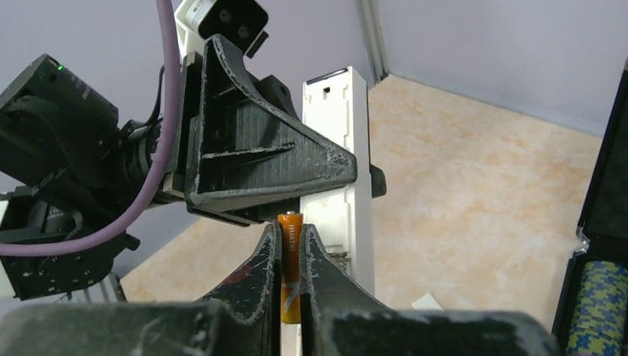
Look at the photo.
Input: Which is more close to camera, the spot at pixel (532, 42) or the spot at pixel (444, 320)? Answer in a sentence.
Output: Of the spot at pixel (444, 320) and the spot at pixel (532, 42), the one nearer the lens is the spot at pixel (444, 320).
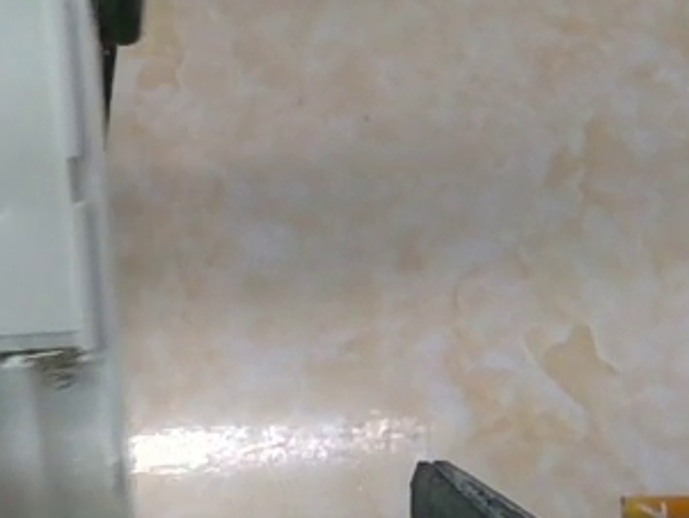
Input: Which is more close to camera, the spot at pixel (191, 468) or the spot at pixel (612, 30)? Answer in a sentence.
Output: Of the spot at pixel (612, 30) and the spot at pixel (191, 468), the one nearer the lens is the spot at pixel (191, 468).
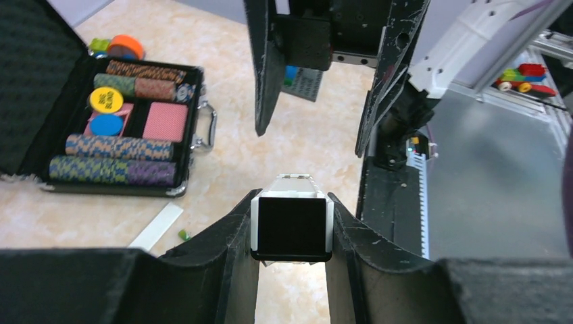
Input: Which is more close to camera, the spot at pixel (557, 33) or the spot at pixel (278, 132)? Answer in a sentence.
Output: Of the spot at pixel (278, 132) and the spot at pixel (557, 33), the one nearer the lens is the spot at pixel (278, 132).
